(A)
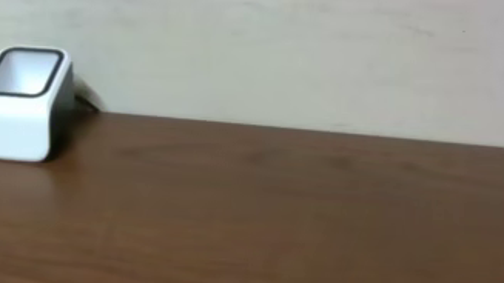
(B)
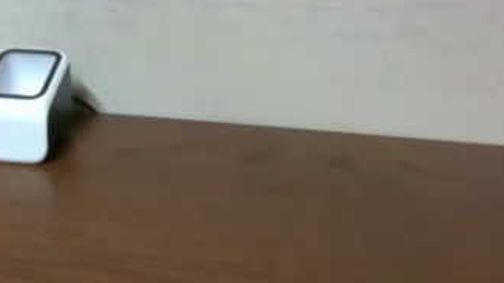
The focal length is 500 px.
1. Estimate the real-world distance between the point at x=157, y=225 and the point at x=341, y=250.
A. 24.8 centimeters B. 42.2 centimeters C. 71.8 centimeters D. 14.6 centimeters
D
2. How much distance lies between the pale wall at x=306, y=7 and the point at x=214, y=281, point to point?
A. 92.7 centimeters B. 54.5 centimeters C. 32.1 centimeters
C
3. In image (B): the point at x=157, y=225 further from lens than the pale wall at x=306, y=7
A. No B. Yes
A
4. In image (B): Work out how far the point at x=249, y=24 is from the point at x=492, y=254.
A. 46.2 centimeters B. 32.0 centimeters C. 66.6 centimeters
B
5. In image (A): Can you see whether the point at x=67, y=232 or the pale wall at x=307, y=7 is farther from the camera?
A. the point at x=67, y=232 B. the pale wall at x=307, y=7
B
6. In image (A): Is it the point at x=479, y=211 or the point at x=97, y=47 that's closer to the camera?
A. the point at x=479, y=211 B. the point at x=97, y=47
A
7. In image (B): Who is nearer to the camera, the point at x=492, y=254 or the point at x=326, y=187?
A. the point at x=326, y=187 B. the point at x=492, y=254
B
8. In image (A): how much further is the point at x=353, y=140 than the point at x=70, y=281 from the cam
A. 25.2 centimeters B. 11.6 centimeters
A
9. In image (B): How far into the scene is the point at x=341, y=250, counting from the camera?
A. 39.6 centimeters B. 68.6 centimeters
A
